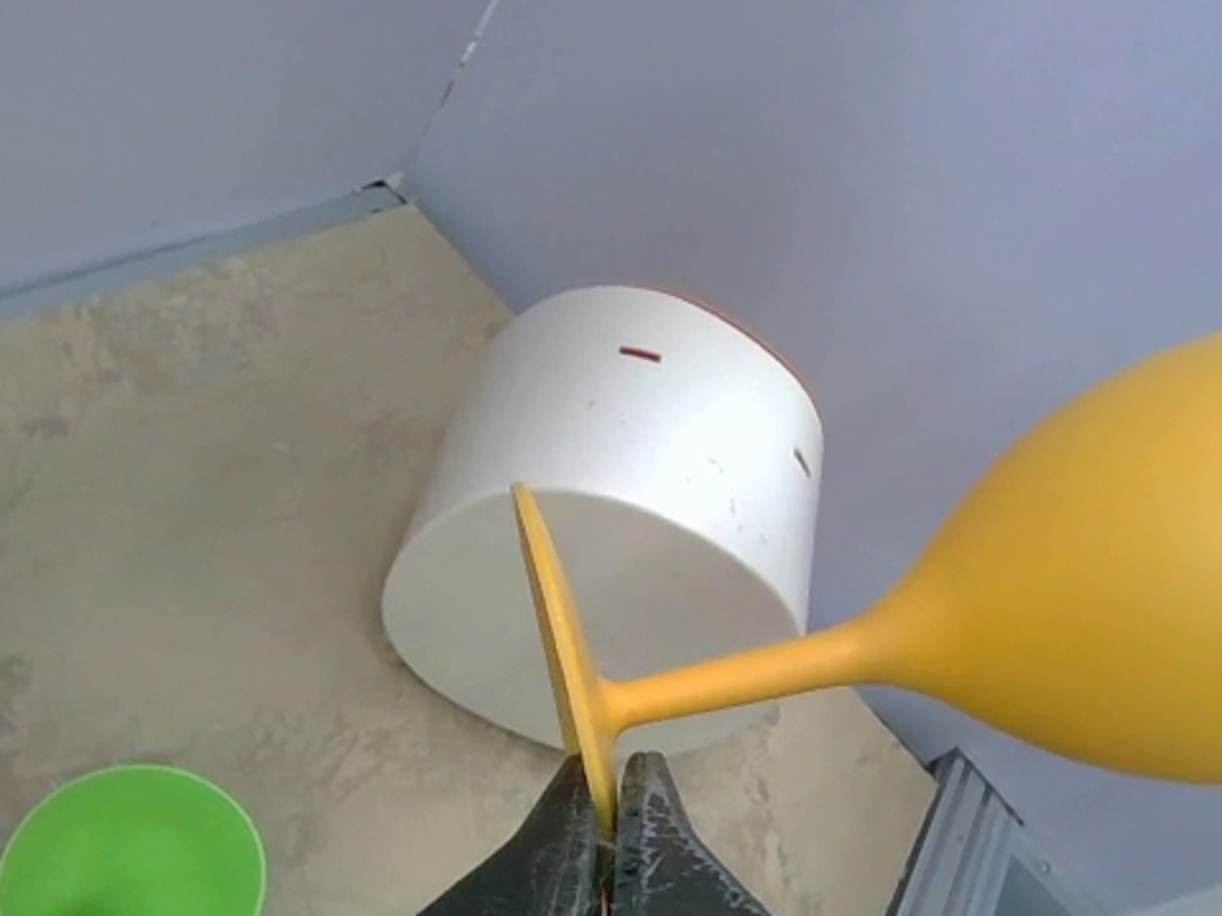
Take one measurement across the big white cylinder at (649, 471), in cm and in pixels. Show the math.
True span ≈ 28.7 cm
Endpoints: (538, 741), (714, 314)
Apparent span = √((714 - 538)² + (741 - 314)²) = 462 px
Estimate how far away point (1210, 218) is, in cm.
64.0
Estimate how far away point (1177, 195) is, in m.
0.642
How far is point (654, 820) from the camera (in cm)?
11.2
